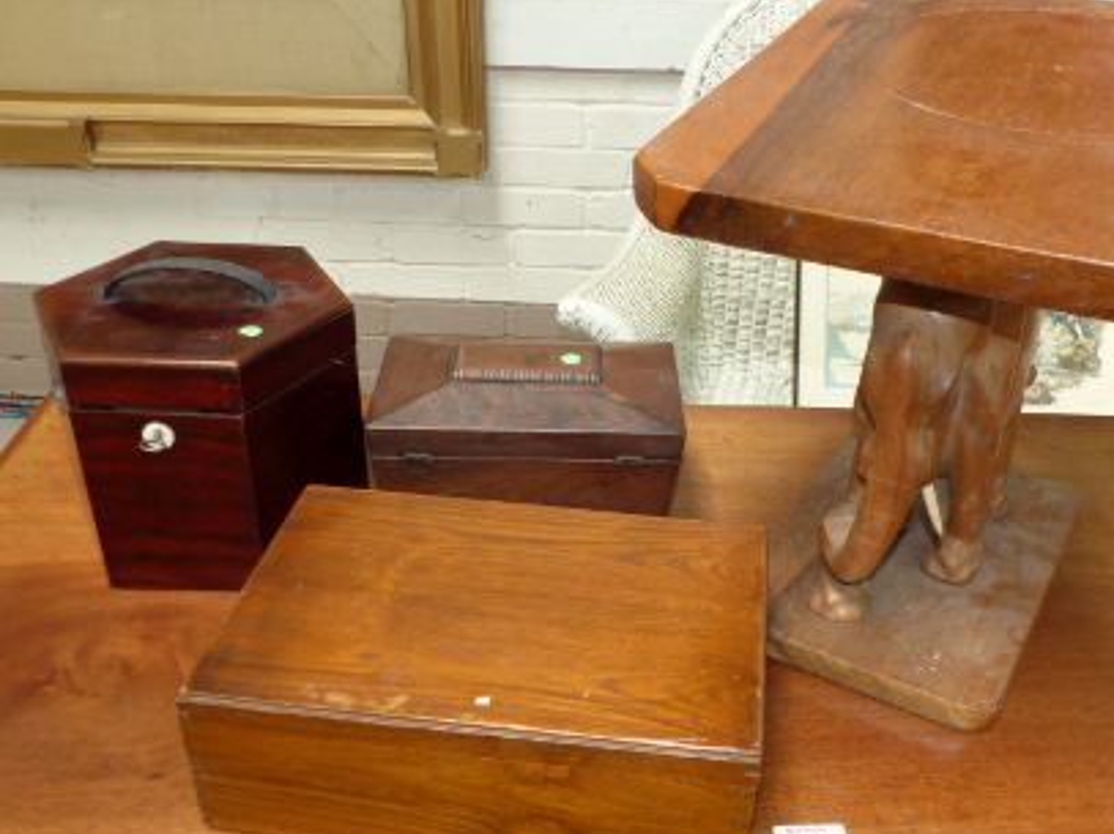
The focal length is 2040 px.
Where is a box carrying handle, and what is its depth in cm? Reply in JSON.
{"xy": [195, 266], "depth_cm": 144.9}
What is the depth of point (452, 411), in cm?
146.4
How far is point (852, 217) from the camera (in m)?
1.183
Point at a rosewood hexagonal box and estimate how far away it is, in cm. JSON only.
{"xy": [203, 403], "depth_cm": 138.4}
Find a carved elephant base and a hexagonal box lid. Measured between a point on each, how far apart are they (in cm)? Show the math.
Carved elephant base: at (885, 537), depth ≈ 137.4 cm
Hexagonal box lid: at (192, 326), depth ≈ 141.2 cm
Gap across the image ≈ 49.7 cm
Depth gap = 141.2 − 137.4 = 3.8 cm
Total distance = √(gap across the image² + depth gap²) = √(49.7² + 3.8²) = 49.8 cm
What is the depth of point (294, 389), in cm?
143.4
